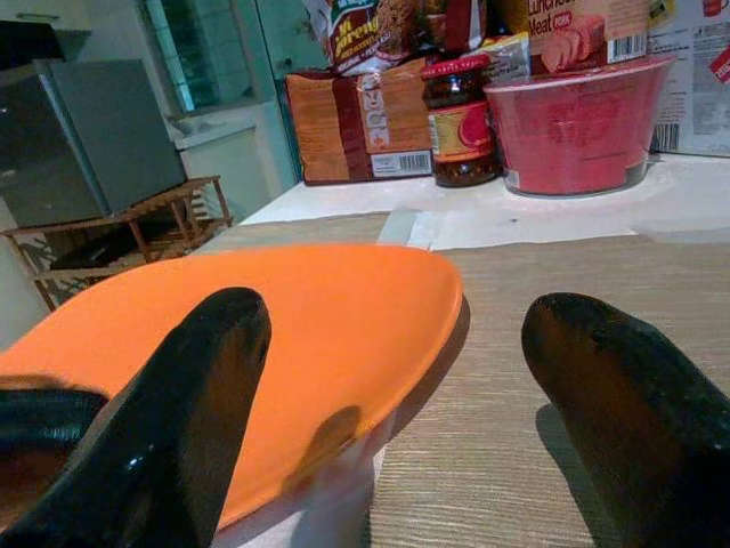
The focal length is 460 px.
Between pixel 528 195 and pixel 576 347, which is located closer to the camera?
pixel 576 347

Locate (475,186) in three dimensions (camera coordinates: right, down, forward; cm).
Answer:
(10.4, -7.7, 42.7)

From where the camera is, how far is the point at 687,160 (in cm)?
37.7

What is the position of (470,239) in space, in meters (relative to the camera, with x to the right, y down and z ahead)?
(0.072, -0.020, 0.308)

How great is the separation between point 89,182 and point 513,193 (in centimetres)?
135.6

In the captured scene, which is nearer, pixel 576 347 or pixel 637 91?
pixel 576 347

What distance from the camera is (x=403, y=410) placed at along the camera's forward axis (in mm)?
161

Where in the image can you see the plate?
[308, 321]

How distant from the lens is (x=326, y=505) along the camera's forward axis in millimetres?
132

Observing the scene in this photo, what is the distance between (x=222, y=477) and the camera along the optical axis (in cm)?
7.4

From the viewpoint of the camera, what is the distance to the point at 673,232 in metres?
0.25

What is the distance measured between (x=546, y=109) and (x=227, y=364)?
31.7 cm

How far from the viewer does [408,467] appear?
139 mm

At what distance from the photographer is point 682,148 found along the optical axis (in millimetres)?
387

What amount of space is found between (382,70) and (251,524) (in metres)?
0.44

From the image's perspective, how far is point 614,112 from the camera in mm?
312

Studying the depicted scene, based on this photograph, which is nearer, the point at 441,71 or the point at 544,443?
the point at 544,443

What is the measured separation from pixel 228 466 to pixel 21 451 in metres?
0.09
